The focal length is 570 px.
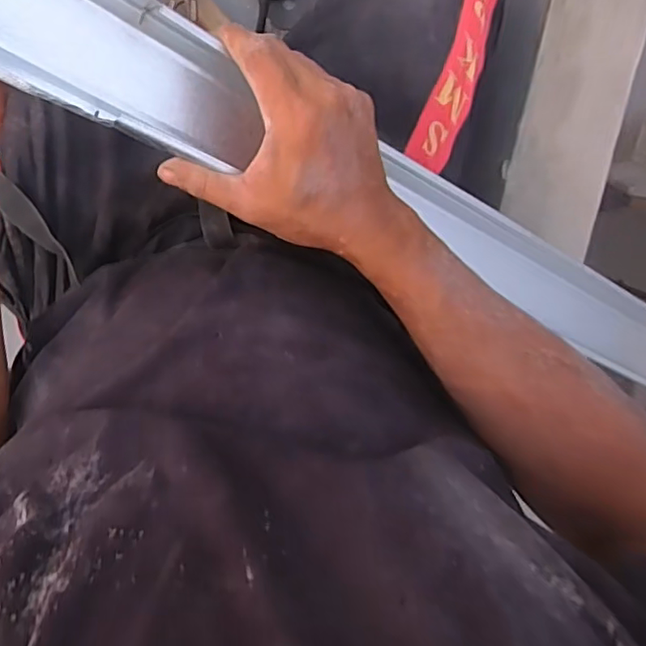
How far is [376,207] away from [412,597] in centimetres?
20.6

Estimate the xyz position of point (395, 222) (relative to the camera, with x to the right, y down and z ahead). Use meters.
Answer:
(0.041, -0.064, 0.357)

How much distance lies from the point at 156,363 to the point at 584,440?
242 millimetres

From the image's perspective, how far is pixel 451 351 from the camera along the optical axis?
1.229 ft

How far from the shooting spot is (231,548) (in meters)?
0.22

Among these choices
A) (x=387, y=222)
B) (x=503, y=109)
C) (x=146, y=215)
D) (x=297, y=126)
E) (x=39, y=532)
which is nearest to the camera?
(x=39, y=532)

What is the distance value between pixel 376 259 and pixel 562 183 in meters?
0.35

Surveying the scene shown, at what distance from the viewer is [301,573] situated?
0.701 feet

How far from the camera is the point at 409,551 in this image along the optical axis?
0.23 m

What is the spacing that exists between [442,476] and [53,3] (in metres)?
0.31

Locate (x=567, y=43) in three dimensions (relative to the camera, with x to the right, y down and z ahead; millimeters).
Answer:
(236, -280, 578)

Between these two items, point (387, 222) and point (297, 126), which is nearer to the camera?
point (297, 126)

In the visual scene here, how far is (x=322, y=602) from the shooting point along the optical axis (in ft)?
0.68

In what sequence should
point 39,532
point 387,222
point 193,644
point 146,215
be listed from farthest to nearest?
point 146,215 > point 387,222 > point 39,532 > point 193,644

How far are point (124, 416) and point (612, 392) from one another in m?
0.28

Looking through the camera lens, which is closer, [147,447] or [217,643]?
[217,643]

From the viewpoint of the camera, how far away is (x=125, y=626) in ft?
0.62

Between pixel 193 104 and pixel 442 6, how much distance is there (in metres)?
0.25

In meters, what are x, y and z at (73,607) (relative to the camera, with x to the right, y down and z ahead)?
(-0.081, 0.088, 0.190)

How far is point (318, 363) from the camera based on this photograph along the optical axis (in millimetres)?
339

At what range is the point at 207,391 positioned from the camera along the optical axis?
0.32 meters

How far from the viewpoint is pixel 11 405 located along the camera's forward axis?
371 mm

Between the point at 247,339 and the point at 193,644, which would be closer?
the point at 193,644
